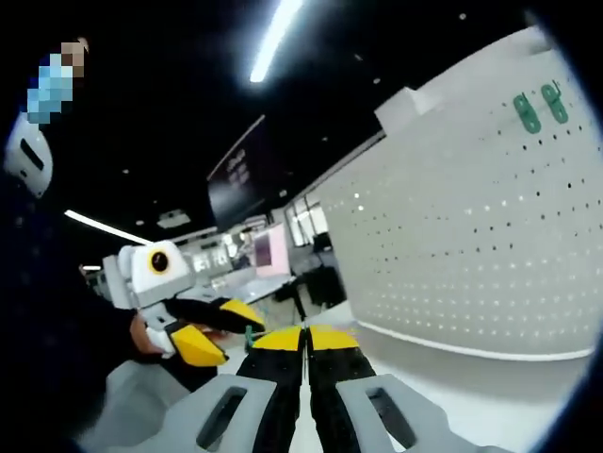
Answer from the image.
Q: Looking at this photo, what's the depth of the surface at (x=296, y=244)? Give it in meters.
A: 5.946 m
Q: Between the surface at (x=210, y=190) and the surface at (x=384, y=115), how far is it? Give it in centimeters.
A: 265.6 cm
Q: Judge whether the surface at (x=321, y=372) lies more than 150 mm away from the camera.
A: no
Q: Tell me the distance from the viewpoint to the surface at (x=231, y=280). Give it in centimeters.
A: 372.7 cm
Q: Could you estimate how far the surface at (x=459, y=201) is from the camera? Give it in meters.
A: 0.198 m
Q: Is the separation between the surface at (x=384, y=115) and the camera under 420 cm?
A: yes
